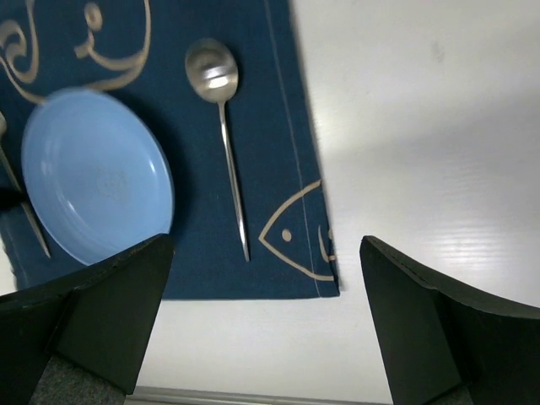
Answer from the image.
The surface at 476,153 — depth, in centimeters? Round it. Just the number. 26
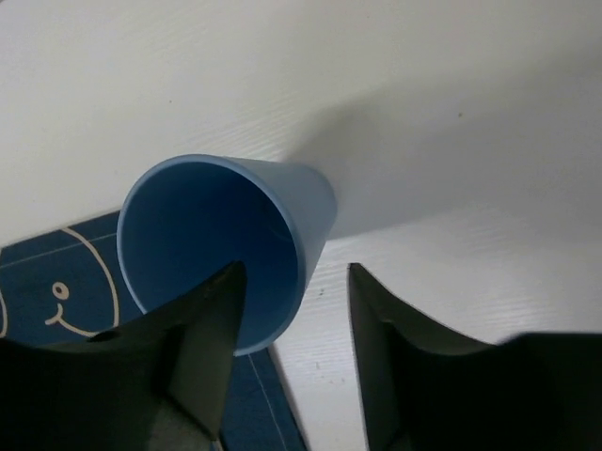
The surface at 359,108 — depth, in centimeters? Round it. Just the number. 24
